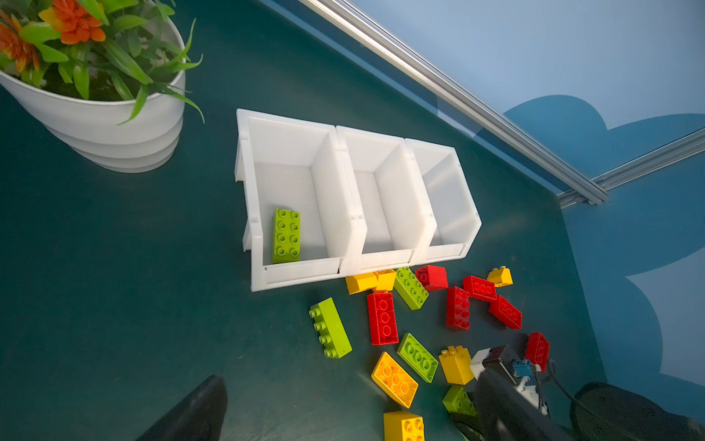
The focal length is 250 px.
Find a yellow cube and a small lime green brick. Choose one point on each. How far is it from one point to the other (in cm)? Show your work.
Yellow cube: at (402, 423), depth ≈ 28.7 cm
Small lime green brick: at (287, 219), depth ≈ 31.0 cm
Gap in the image plane ≈ 26.3 cm
Depth gap = 31.0 − 28.7 = 2.3 cm
Straight-line distance = √(gap in the image plane² + depth gap²) = √(26.3² + 2.3²) = 26.4 cm
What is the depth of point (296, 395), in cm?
27.5
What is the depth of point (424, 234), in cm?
35.1
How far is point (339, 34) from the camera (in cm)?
46.6
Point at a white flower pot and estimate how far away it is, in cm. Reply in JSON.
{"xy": [133, 147], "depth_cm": 22.5}
